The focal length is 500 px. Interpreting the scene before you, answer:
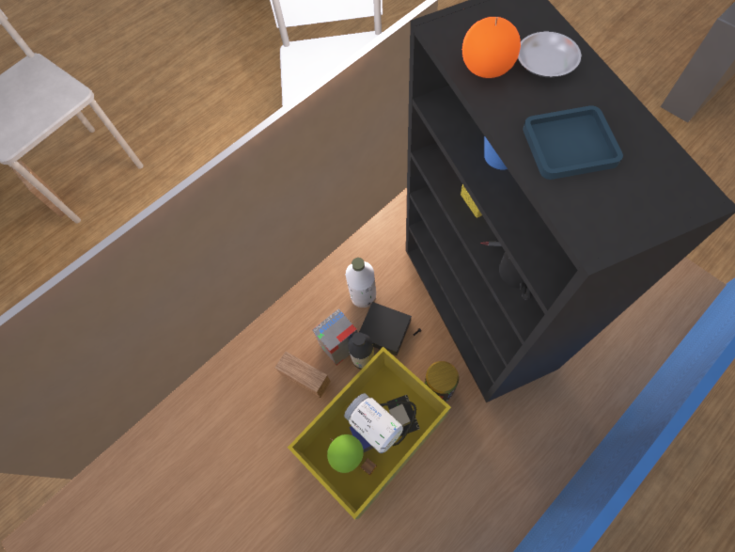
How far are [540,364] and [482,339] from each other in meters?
0.139

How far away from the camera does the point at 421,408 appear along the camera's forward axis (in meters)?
1.188

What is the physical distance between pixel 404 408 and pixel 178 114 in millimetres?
2055

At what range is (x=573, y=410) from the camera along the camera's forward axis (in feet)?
3.831

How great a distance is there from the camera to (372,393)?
121.0 centimetres

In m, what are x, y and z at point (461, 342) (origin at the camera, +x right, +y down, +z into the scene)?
(0.234, 0.167, 1.240)

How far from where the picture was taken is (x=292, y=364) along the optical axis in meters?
1.189

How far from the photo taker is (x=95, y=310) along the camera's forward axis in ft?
3.919

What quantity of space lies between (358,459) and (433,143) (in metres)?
0.670

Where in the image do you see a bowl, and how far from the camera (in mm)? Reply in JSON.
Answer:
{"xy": [549, 54], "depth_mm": 678}

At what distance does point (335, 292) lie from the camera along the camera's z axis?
4.374 ft

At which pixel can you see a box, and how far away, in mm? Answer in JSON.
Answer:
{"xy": [385, 327], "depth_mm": 1246}

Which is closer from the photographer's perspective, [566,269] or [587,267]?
[587,267]

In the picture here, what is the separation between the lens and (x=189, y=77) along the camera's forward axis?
264.2 cm

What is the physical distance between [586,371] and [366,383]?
1.764 ft

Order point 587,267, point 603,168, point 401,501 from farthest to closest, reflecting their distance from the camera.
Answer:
point 401,501, point 603,168, point 587,267

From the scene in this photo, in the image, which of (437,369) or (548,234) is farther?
(437,369)

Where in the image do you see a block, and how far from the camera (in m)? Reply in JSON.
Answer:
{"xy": [303, 374], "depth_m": 1.177}

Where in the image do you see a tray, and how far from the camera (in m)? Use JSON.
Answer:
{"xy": [571, 142], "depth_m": 0.614}

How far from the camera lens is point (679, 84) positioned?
2.227 m

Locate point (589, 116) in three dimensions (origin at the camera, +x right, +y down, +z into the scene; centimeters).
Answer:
(28.2, -20.3, 62.9)
